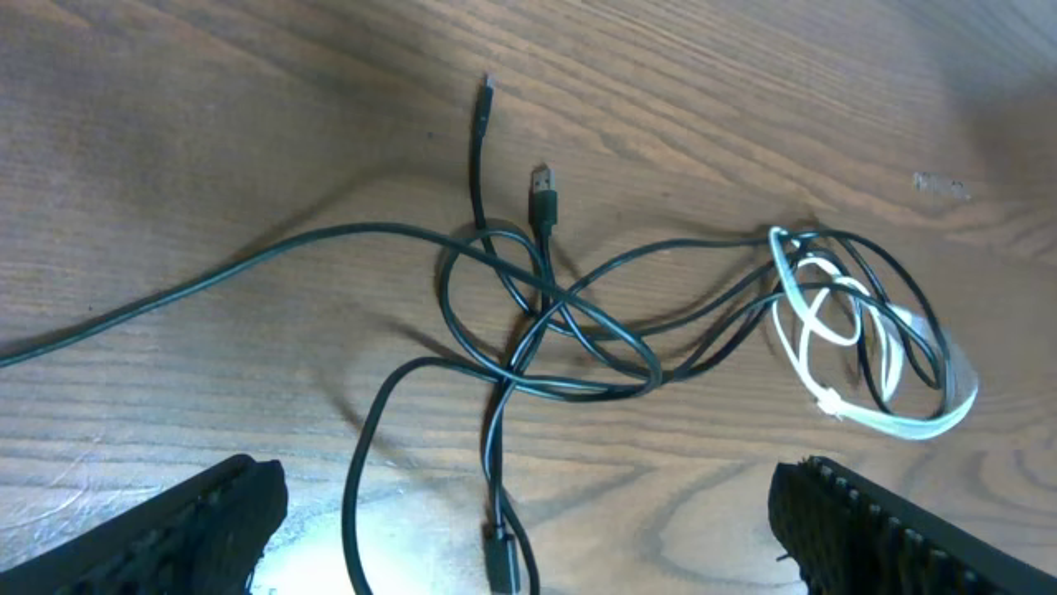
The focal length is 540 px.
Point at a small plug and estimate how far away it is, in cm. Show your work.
Position in the image: (545, 190)
Opposite edges: (544, 164), (544, 237)
Apparent size = 237 − 164 = 73 px
Actual size ≈ 4.2 cm
Distance = focal length × actual size ÷ apparent size = 540 × 4.2 ÷ 73 = 31.1 cm
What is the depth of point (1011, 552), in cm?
46.2
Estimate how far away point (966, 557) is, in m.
0.061
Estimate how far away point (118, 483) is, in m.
0.205
